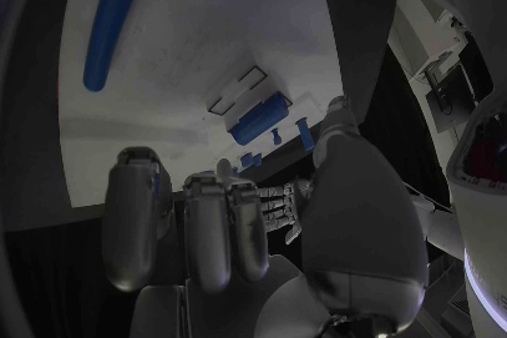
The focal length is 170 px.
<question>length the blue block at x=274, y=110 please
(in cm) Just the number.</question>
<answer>6.0</answer>
